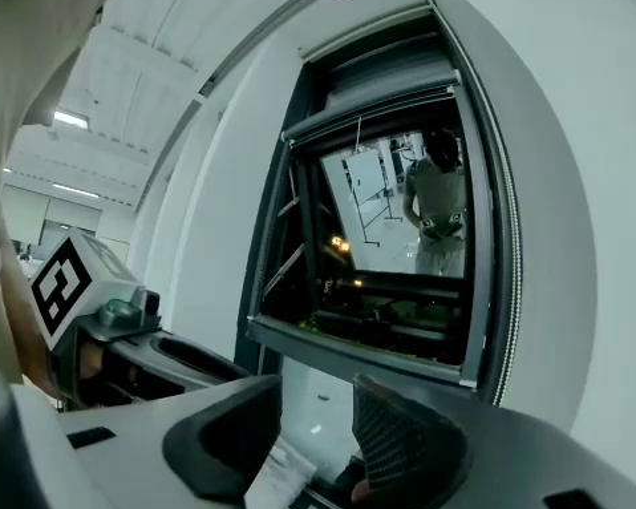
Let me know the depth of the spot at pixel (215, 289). about 63.3 cm
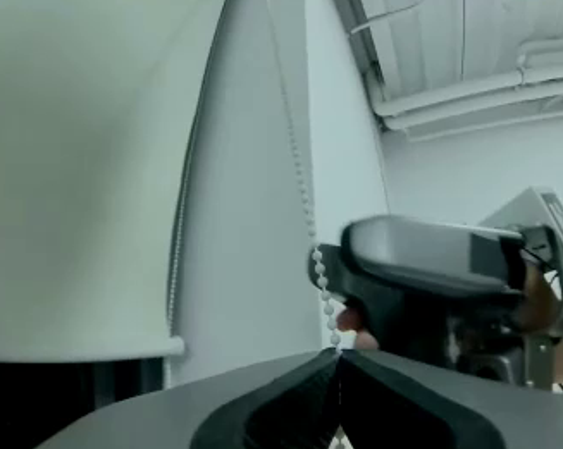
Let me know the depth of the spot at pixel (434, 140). about 172.3 cm
